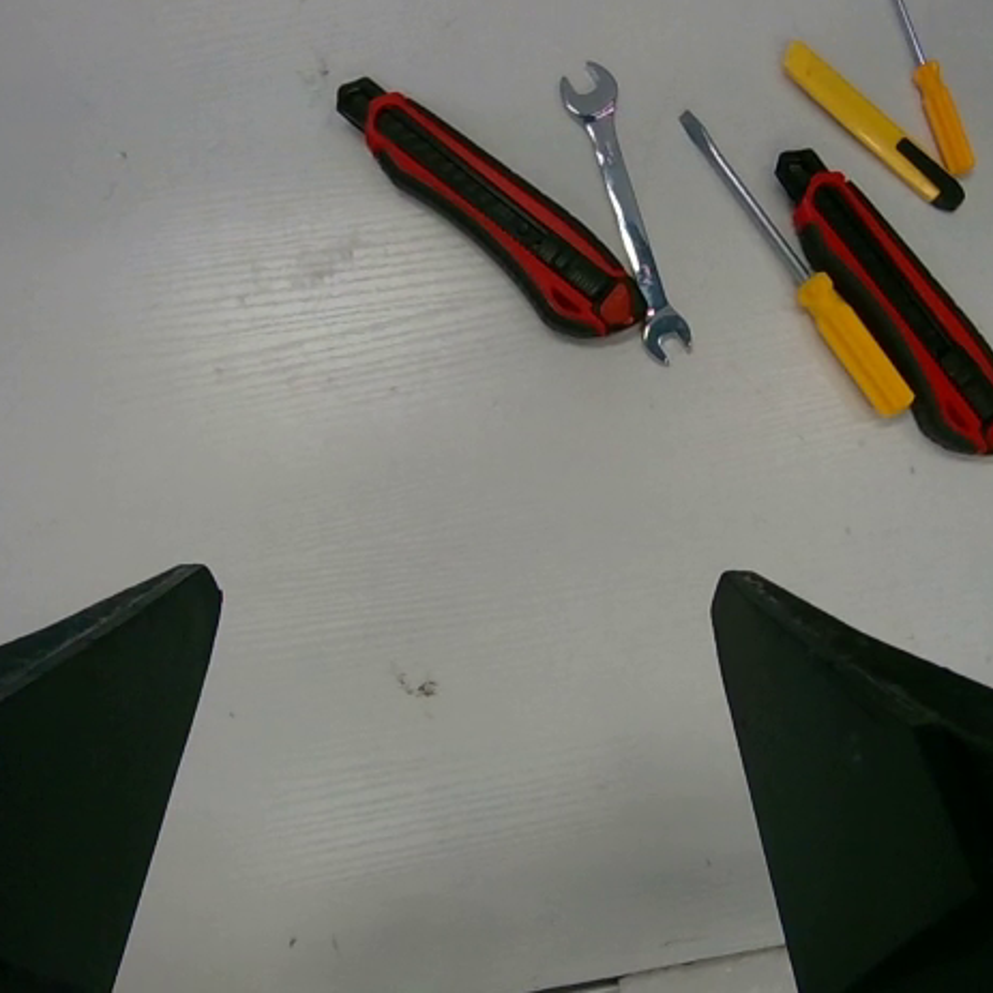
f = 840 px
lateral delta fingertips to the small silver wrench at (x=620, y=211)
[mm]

right: 60 millimeters

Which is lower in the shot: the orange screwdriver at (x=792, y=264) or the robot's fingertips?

the robot's fingertips

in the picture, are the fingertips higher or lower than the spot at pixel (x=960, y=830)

higher

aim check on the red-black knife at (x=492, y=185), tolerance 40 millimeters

no

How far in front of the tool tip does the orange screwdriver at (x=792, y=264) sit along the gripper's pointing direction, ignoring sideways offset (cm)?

23 centimeters

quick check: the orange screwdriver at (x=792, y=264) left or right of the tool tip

right

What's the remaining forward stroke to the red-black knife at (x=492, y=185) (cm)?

24 centimeters

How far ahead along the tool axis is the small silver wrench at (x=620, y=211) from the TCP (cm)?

24 centimeters

